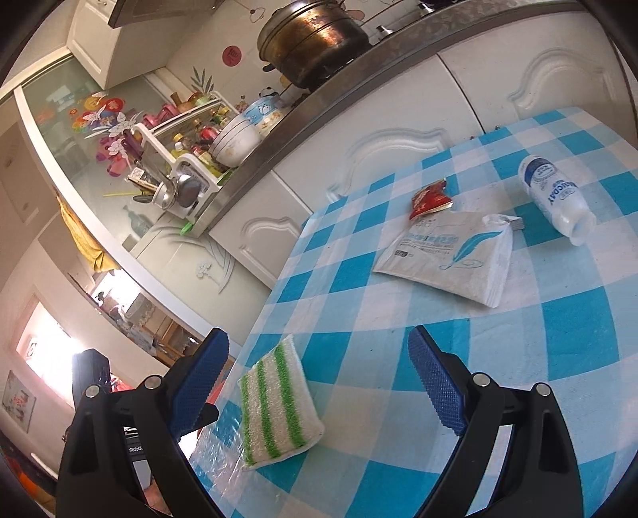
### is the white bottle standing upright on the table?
No, it's on its side

### Assess if the white pouch located at <447, 255> is at a larger distance from the camera than the spot at <416, 216>. (yes/no)
No

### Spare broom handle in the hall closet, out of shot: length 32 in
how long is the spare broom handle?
The spare broom handle is 32 in long.

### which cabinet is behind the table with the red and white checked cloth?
The checked cloth is blue and white, not red, and the cabinets behind it are white with raised panels.

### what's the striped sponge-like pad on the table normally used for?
Scrubbing or wiping dishes and surfaces

